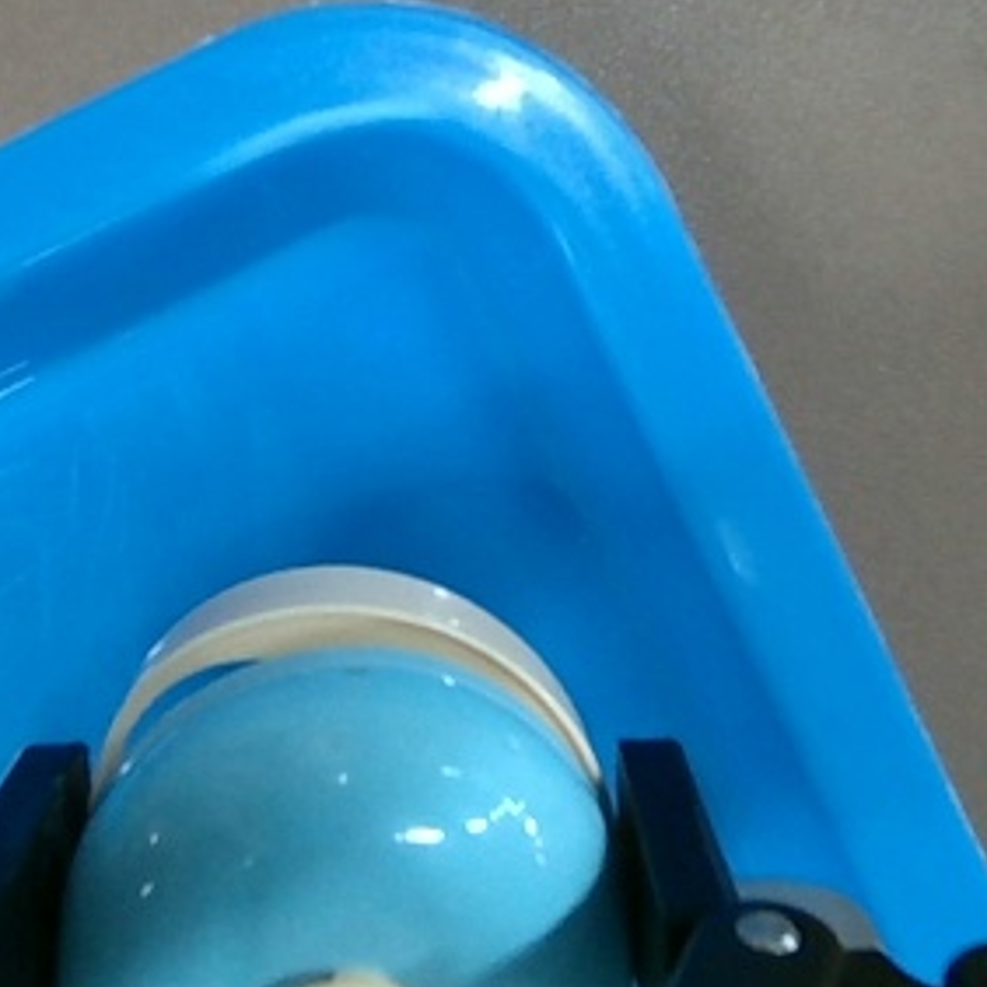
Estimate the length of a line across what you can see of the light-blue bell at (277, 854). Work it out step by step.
Physical size ≈ 5.2 cm
Endpoints: (78, 854), (610, 854)
Size in the image = 610 - 78 = 532 px
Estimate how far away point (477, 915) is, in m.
0.121
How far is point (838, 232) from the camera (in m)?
0.185
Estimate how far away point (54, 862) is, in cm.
13.8
